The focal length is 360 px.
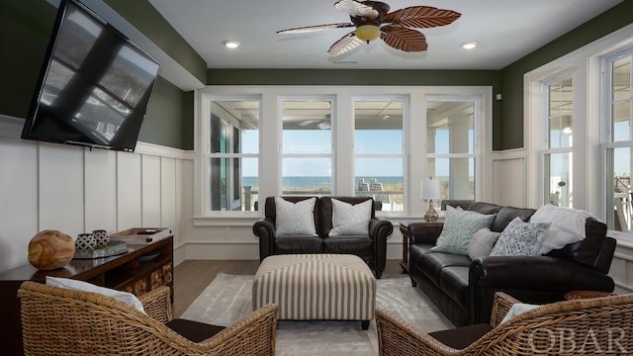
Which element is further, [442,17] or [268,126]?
[268,126]

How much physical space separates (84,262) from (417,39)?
2747mm

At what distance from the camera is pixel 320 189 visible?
5.32 meters

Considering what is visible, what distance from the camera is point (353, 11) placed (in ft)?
7.70

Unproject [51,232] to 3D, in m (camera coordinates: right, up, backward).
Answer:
(-1.47, -0.30, -1.98)

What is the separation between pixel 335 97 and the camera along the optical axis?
522cm

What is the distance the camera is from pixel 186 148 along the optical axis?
5129 millimetres

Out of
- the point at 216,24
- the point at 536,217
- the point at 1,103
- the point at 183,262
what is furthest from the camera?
the point at 183,262

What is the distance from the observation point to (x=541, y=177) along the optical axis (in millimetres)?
4406

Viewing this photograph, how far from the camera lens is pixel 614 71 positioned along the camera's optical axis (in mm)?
3439

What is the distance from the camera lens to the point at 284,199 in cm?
461

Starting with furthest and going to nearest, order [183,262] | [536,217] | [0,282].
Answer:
[183,262], [536,217], [0,282]

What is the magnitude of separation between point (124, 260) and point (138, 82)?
1.42 metres

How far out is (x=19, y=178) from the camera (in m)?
2.19

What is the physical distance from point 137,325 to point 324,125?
4521 millimetres

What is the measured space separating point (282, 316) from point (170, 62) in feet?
9.46

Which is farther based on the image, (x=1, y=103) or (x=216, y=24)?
(x=216, y=24)

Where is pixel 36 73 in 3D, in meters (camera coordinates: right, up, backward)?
(-1.81, 0.67, -2.31)

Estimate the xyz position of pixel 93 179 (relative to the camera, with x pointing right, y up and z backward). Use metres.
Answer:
(-1.85, -0.01, -2.97)

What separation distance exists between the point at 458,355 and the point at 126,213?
3315 mm

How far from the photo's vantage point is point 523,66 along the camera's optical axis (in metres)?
4.63

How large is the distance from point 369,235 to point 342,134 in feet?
5.41
